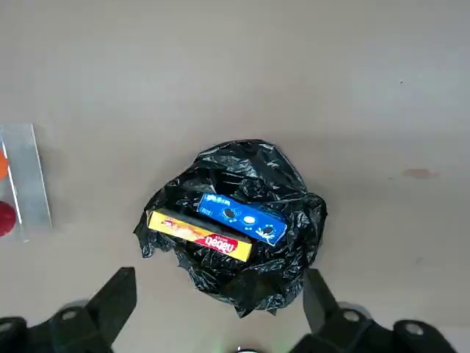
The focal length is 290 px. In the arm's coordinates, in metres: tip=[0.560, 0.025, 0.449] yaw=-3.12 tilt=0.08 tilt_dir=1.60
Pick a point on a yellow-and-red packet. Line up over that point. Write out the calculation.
Yellow-and-red packet: at (200, 234)
Going straight down, the gripper lands at: (235, 167)
Gap right in the image ≈ -0.066 m
Gap up in the image ≈ -0.128 m
Image right, in the arm's axes = (cos(yaw), sin(yaw)) = (cos(-3.12), sin(-3.12)) = (-1.000, -0.022)
Image up, in the arm's axes = (-sin(yaw), cos(yaw)) = (0.022, -1.000)
Move = gap right · image right + gap up · image up = -0.066 · (-1.000, -0.022) + (-0.128) · (0.022, -1.000) = (0.063, 0.129) m
Target = tip + move = (0.560, 0.025) + (0.063, 0.129) = (0.623, 0.154) m
Distance to move = √(0.063² + 0.129²) = 0.144 m
Lined up before the move (within 0.02 m)? 0.144 ≥ 0.02, so no
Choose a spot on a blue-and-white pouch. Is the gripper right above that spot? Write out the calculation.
Blue-and-white pouch: at (242, 219)
Going straight down, the gripper lands at: (235, 167)
Gap right in the image ≈ 0.014 m
Gap up in the image ≈ -0.109 m
Image right, in the arm's axes = (cos(yaw), sin(yaw)) = (cos(-3.12), sin(-3.12)) = (-1.000, -0.022)
Image up, in the arm's axes = (-sin(yaw), cos(yaw)) = (0.022, -1.000)
Move = gap right · image right + gap up · image up = 0.014 · (-1.000, -0.022) + (-0.109) · (0.022, -1.000) = (-0.016, 0.109) m
Target = tip + move = (0.560, 0.025) + (-0.016, 0.109) = (0.544, 0.134) m
Distance to move = √((-0.016)² + 0.109²) = 0.110 m
Lined up (within 0.02 m)? 0.110 ≥ 0.02, so no
